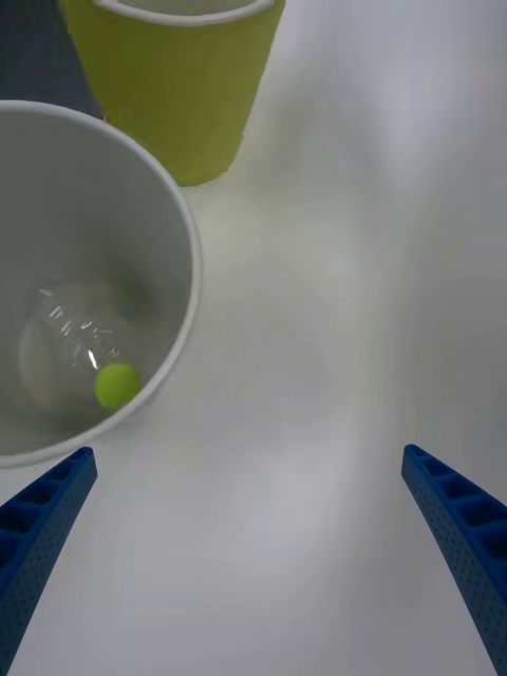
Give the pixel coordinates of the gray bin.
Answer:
(192, 255)

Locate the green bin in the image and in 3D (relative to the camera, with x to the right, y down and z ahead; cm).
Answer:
(179, 106), at (-6.3, -20.2, 35.5)

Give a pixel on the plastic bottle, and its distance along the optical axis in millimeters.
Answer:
[74, 339], 439 millimeters

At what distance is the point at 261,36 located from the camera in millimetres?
324

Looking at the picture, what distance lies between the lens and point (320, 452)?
1.471ft

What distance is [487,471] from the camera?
1.545ft

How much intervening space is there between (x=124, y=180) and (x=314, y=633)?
442 millimetres

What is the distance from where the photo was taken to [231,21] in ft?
0.925

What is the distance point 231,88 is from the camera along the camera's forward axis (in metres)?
0.357

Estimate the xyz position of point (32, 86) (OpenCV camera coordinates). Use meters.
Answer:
(-0.270, -0.314, 0.507)

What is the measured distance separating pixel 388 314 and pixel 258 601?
0.342 meters

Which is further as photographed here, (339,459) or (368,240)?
(368,240)

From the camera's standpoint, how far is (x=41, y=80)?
0.510 m

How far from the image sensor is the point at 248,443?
0.440m

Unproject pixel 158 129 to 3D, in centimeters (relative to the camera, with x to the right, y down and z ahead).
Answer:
(-8.7, -19.8, 38.7)

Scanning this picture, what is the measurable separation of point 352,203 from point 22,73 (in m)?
0.440

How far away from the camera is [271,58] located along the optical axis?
56.2cm

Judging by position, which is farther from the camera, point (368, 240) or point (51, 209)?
point (368, 240)

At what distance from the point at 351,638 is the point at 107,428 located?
367mm
